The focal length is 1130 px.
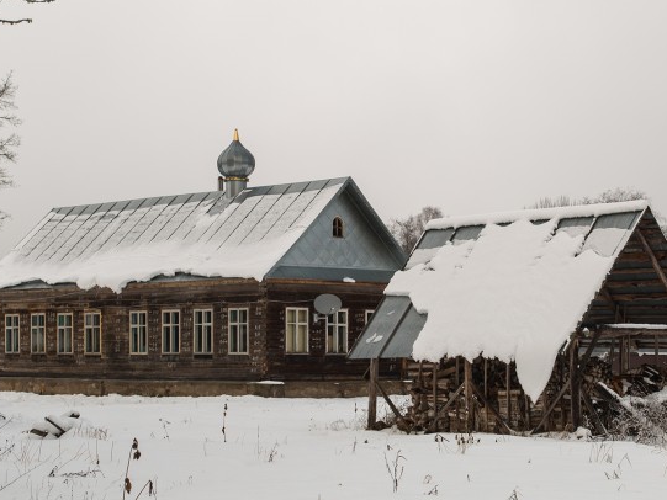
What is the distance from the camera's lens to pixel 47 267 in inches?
1315

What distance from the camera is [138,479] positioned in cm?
983

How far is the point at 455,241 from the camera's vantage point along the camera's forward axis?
758 inches

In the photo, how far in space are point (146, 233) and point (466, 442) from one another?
19.8 metres

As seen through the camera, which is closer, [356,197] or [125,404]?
[125,404]

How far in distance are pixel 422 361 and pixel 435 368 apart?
0.84 feet

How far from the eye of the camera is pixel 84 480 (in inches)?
381

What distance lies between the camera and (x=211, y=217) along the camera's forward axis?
3133cm

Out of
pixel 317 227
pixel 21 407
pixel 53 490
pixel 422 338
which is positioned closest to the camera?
pixel 53 490

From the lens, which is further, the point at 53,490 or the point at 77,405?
the point at 77,405

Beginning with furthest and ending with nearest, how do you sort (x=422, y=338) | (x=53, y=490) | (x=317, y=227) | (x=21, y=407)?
(x=317, y=227), (x=21, y=407), (x=422, y=338), (x=53, y=490)

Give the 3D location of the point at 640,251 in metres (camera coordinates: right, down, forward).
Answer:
(4.81, 0.03, 17.73)

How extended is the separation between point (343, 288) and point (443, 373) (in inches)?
435

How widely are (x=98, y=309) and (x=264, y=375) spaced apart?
624 centimetres

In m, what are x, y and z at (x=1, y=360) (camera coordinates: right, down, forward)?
(-9.82, 3.26, 33.67)

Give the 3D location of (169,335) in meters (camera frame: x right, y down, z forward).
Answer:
(-4.27, 2.23, 29.59)

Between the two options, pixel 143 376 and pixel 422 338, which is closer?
pixel 422 338

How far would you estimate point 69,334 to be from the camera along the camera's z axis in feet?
105

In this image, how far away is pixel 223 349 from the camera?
93.2ft

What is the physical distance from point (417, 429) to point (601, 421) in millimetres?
2791

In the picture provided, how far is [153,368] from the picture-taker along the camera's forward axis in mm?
29625

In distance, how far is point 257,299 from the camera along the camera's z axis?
27876 mm

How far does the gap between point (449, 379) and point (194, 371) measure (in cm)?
1224
